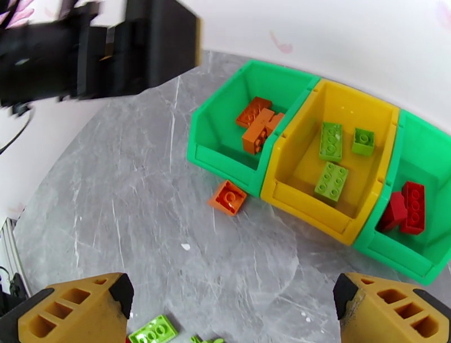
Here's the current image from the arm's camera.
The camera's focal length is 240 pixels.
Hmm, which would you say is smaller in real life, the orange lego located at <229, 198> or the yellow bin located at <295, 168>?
the orange lego
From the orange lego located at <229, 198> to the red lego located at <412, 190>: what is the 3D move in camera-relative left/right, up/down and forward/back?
23.8 centimeters to the right, 0.8 centimeters up and 5.9 centimeters back
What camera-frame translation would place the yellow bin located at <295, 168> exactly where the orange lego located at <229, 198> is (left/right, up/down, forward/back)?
8.7 centimeters to the left, 3.7 centimeters down and 1.3 centimeters back
